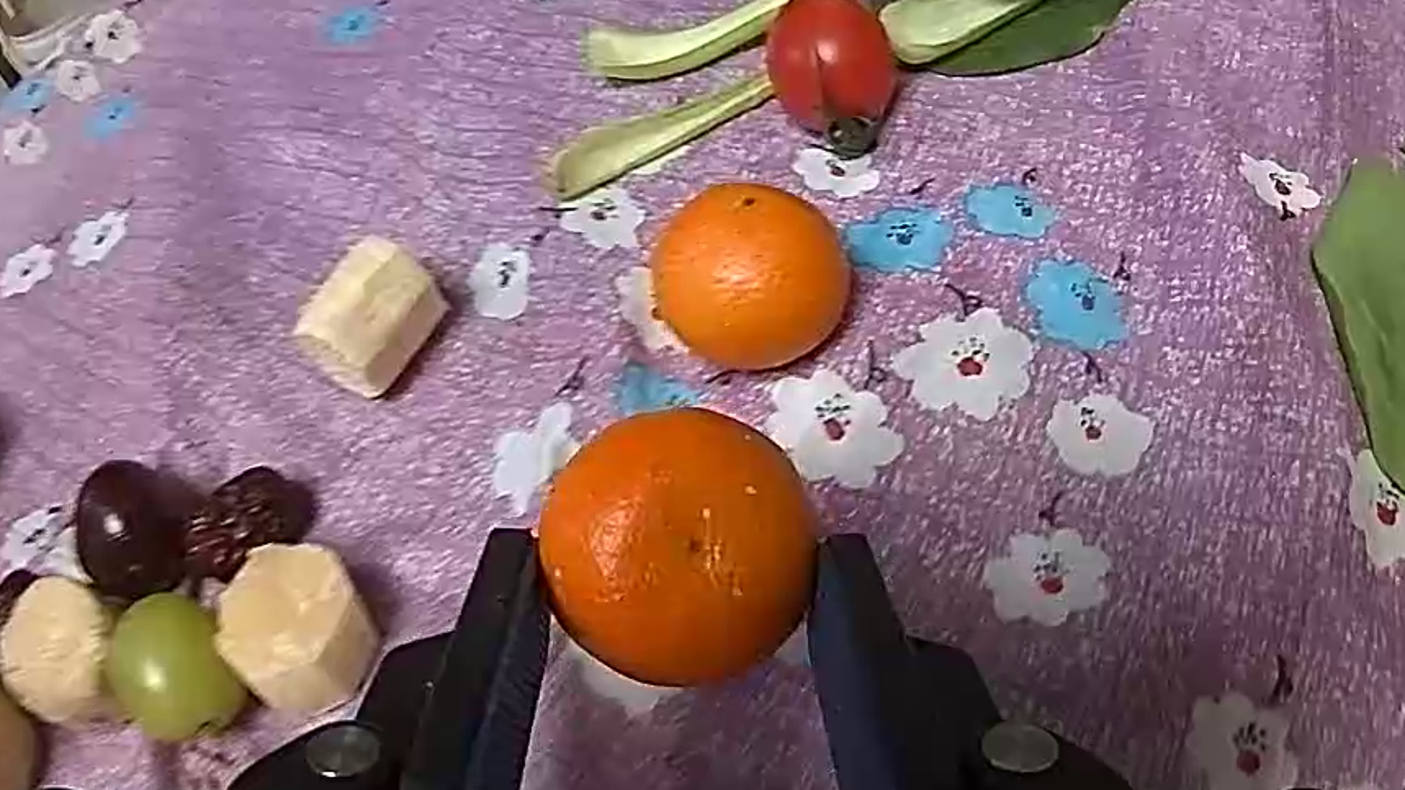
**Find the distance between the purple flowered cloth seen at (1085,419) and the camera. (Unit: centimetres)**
17.0 centimetres

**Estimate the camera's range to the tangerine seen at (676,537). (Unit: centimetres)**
10.9 centimetres

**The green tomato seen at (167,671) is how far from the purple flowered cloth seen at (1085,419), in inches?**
6.7 inches

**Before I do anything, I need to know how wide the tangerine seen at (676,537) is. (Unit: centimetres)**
3.1 centimetres

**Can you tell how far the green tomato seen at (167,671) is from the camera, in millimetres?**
155 millimetres

